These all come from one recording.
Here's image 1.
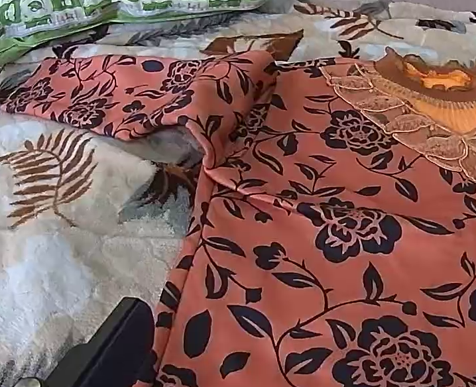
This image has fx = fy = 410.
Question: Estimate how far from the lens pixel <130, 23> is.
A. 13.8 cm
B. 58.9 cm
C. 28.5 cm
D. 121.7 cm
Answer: B. 58.9 cm

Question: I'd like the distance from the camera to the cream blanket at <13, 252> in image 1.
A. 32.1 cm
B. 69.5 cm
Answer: A. 32.1 cm

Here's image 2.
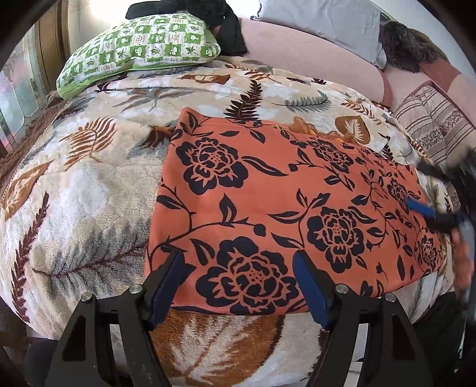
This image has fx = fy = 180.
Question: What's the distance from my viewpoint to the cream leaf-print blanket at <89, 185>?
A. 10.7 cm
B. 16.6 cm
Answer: B. 16.6 cm

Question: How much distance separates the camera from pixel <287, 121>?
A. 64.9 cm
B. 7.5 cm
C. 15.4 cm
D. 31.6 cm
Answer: D. 31.6 cm

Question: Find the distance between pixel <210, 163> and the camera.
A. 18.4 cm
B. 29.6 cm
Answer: A. 18.4 cm

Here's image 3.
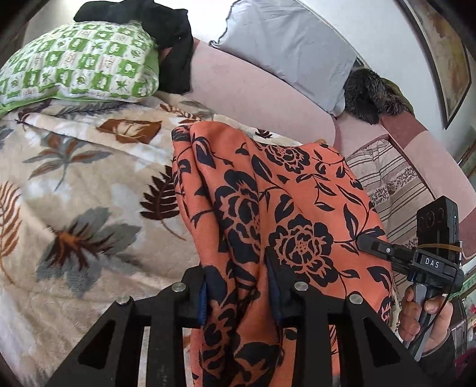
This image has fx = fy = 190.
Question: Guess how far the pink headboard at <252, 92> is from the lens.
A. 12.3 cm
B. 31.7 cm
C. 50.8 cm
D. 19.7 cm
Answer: C. 50.8 cm

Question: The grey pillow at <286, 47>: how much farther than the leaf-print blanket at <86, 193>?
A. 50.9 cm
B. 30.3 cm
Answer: B. 30.3 cm

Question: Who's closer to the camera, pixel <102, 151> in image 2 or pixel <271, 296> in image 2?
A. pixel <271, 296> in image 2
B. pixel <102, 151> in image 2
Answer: A. pixel <271, 296> in image 2

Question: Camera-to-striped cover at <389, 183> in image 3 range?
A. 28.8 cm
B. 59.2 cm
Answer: B. 59.2 cm

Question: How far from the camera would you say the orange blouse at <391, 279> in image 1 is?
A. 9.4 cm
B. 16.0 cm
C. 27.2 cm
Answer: C. 27.2 cm

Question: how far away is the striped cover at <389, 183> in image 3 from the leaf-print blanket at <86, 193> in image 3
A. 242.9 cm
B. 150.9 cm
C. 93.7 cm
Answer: C. 93.7 cm

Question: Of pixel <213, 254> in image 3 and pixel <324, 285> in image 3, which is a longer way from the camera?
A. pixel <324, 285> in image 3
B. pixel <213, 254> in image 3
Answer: A. pixel <324, 285> in image 3

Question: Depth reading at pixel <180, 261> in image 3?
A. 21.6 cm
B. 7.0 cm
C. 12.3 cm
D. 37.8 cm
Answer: A. 21.6 cm

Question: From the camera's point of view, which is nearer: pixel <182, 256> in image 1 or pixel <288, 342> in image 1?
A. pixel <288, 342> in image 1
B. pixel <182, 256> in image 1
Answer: A. pixel <288, 342> in image 1

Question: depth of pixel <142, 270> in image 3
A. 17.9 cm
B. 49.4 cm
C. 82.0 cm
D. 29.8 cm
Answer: A. 17.9 cm

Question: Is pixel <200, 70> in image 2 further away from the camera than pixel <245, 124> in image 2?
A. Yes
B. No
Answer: A. Yes

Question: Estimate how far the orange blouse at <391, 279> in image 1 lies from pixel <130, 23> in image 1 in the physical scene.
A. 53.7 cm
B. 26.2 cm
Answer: A. 53.7 cm

